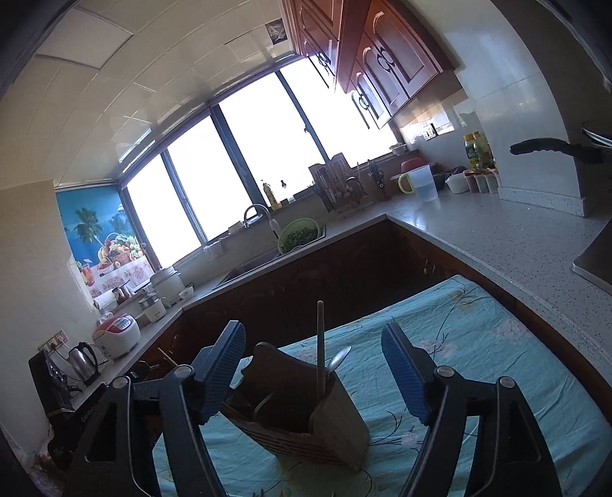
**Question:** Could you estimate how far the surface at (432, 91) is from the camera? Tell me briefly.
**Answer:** In camera coordinates, the surface at (432, 91) has a depth of 25in.

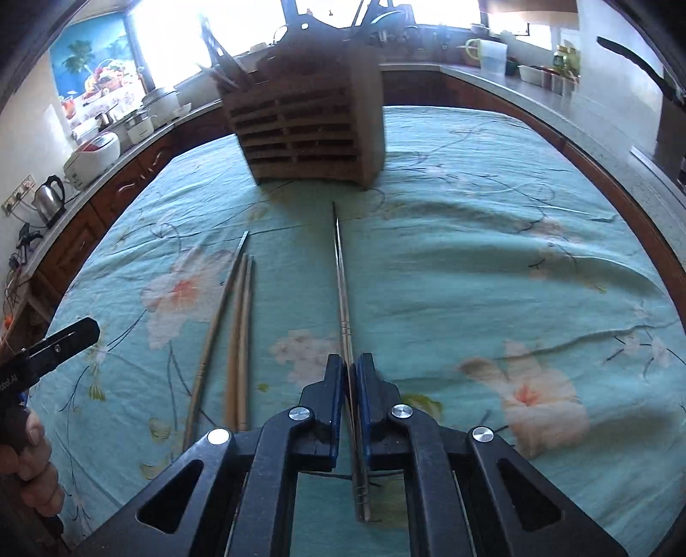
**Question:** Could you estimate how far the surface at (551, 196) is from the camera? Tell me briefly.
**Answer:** In camera coordinates, the surface at (551, 196) has a depth of 7in.

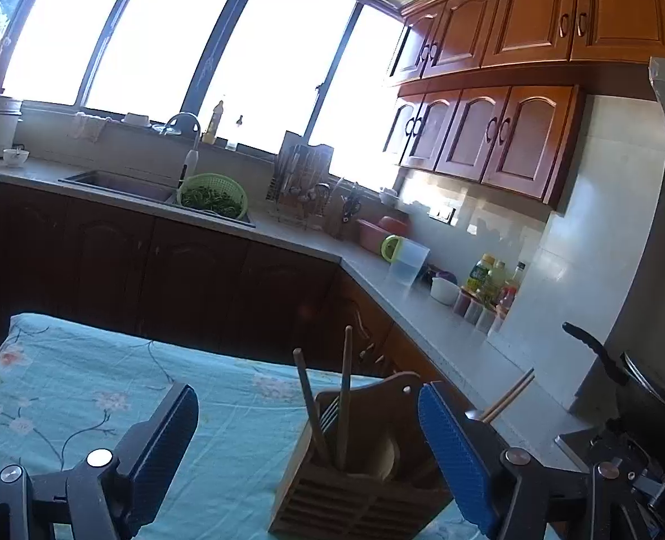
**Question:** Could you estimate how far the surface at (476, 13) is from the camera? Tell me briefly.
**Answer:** In camera coordinates, the surface at (476, 13) has a depth of 50in.

